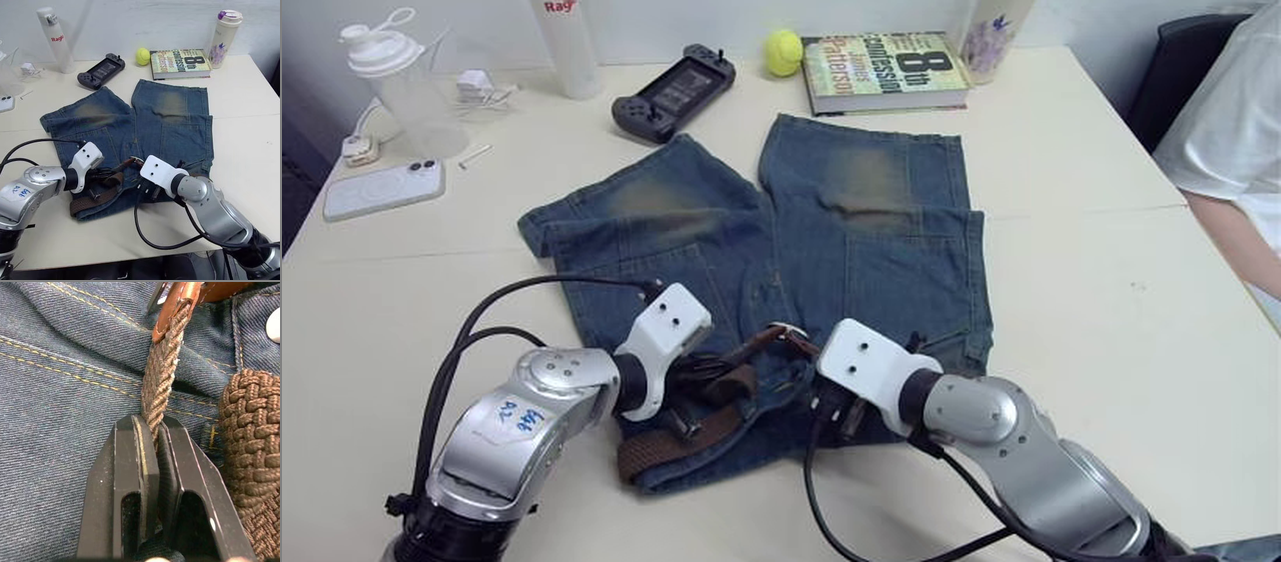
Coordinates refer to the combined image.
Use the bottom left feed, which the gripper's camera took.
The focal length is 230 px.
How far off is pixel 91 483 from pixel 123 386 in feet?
0.18

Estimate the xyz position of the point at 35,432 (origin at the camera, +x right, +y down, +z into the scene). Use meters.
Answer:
(-0.043, 0.004, 0.092)

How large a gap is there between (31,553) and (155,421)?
6.2 cm

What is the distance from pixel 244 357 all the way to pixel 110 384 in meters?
0.07

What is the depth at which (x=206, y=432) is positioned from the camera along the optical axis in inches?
4.02

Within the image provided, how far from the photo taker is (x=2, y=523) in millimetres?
79

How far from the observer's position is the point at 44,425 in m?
0.09

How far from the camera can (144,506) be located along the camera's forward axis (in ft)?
0.20

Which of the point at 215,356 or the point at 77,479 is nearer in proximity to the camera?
the point at 77,479

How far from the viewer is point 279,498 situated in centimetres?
8.6

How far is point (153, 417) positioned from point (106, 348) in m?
0.05

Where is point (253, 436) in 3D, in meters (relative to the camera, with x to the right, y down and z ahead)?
(0.036, 0.005, 0.074)

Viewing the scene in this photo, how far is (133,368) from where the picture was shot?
0.11 m

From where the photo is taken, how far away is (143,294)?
118mm

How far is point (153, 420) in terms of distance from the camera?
77mm

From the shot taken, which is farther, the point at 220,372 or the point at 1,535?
the point at 220,372
